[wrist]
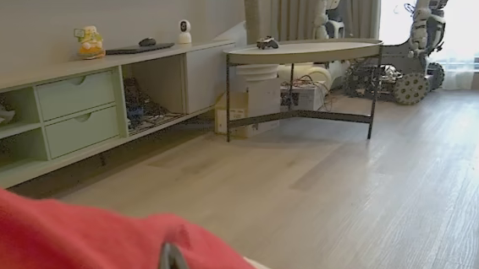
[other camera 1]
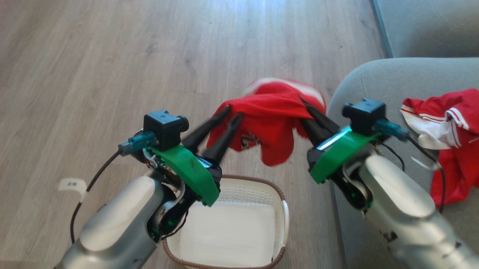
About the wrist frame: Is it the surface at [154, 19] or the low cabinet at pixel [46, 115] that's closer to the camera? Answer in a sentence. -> Of the low cabinet at pixel [46, 115] and the surface at [154, 19], the one nearer the lens is the low cabinet at pixel [46, 115].
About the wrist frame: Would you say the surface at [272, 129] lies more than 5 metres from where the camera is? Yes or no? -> No.
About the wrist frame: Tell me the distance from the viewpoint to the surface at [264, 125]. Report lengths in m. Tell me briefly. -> The depth of the surface at [264, 125] is 2.59 metres.
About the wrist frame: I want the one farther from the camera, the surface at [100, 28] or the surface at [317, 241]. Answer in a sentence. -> Checking the surface at [100, 28] against the surface at [317, 241], the farther from the camera turns out to be the surface at [100, 28].
